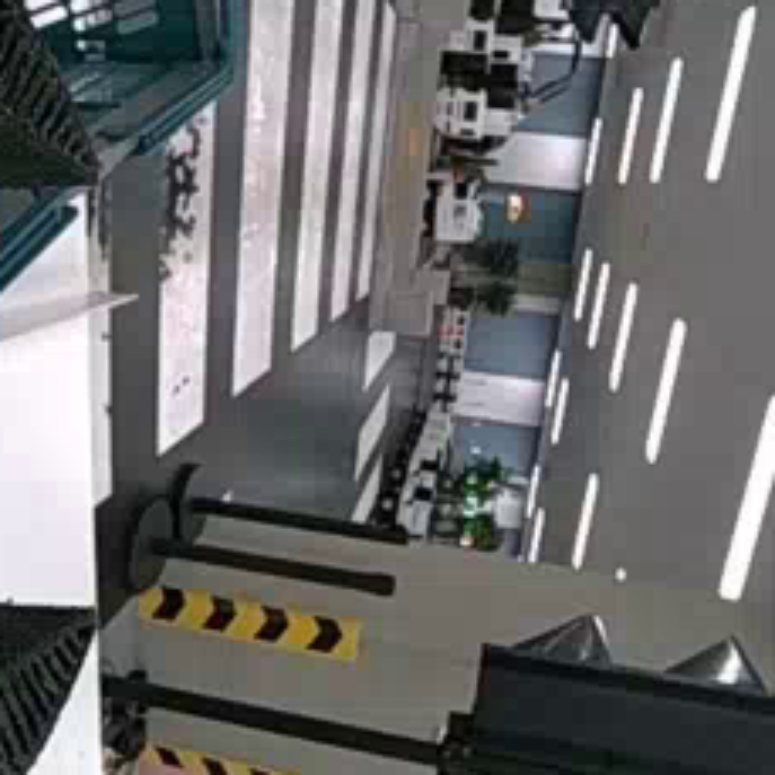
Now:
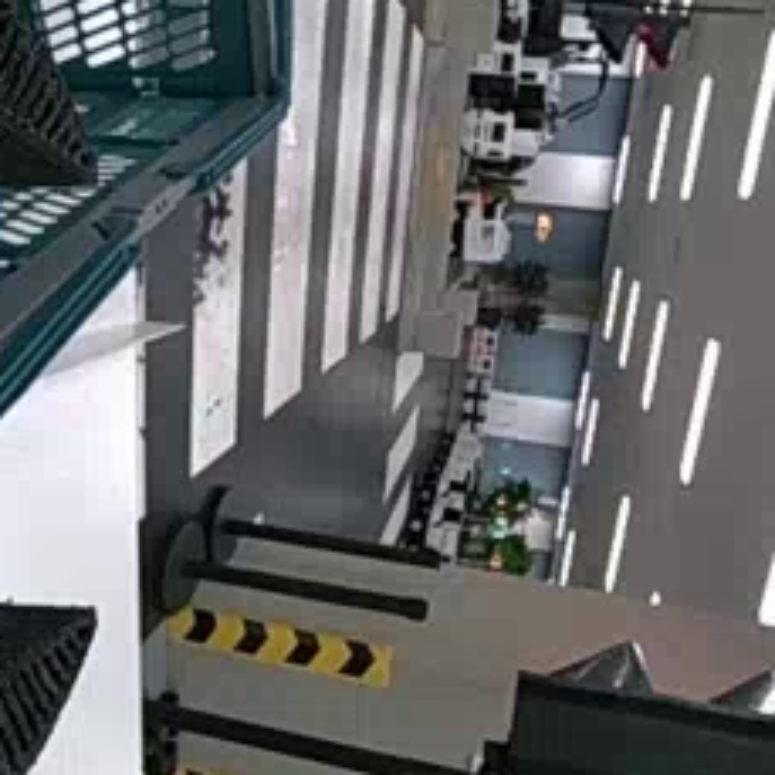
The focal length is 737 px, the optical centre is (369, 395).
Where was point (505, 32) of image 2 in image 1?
[478, 9]
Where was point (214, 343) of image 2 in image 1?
[181, 321]
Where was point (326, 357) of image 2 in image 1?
[296, 335]
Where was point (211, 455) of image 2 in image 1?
[179, 433]
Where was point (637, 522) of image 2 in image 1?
[605, 500]
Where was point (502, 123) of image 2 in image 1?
[474, 102]
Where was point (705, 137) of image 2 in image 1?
[675, 119]
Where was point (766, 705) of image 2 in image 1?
[723, 675]
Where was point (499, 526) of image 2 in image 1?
[469, 504]
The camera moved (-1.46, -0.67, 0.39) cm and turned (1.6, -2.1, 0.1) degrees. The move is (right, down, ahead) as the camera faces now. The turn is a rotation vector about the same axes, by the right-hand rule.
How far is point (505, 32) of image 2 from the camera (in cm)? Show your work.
In image 1: (478, 9)
Lens distortion: small
Corrected for the turn = (478, 9) rotated by (-1.6, 2.1, -0.1) degrees = (503, 32)
Parallax in x = 503 − 505 = -2 px, too small to triangulate
Estimated depth ≈ 815.9 cm
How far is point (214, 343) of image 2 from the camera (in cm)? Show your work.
In image 1: (181, 321)
Lens distortion: small
Corrected for the turn = (181, 321) rotated by (-1.6, 2.1, -0.1) degrees = (210, 343)
Parallax in x = 210 − 214 = -4 px, too small to triangulate
Estimated depth ≈ 265.7 cm
